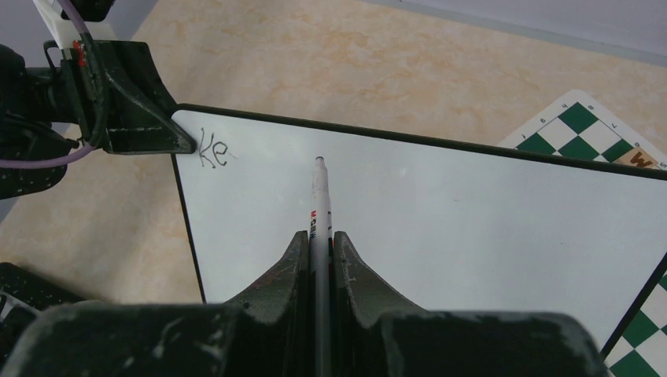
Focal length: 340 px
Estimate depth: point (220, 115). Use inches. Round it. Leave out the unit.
12
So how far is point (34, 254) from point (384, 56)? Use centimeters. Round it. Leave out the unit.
68
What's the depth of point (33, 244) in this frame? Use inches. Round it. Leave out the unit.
23
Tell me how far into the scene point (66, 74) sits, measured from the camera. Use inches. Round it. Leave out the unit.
12
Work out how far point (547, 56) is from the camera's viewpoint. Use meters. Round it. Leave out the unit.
0.51
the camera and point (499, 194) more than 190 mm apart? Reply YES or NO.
YES
